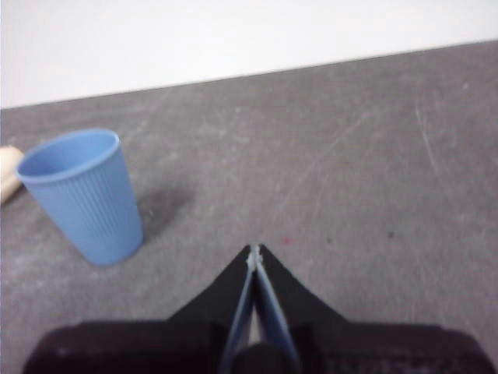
the cup span = 11.8 centimeters
